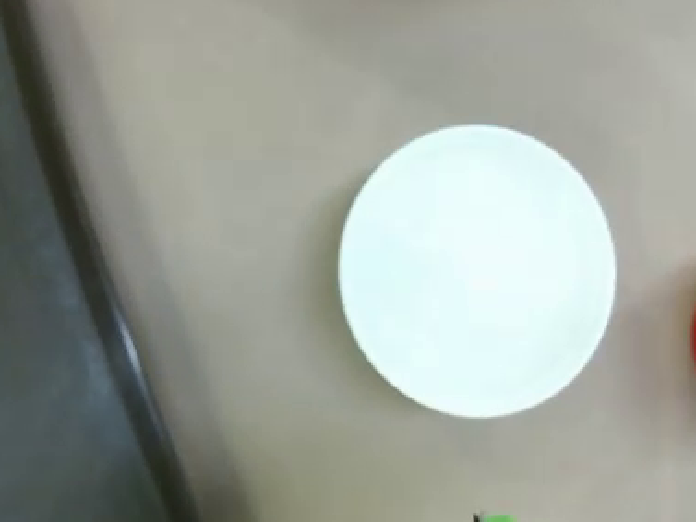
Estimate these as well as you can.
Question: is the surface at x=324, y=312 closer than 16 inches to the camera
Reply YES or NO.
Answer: YES

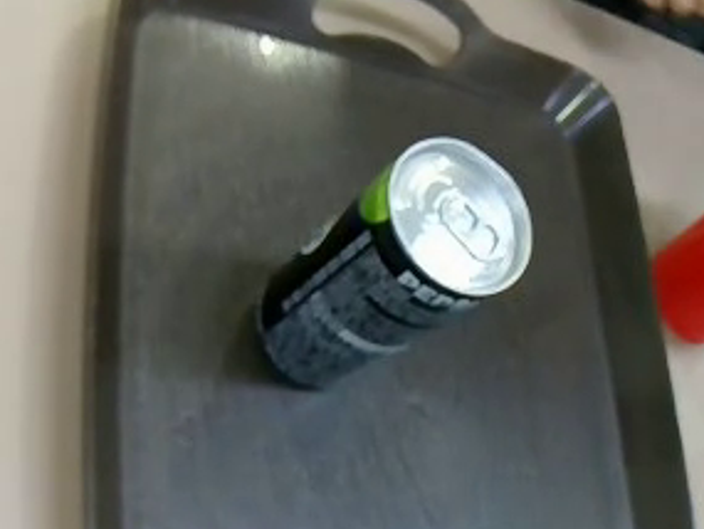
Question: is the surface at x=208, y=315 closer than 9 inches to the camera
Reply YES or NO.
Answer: NO

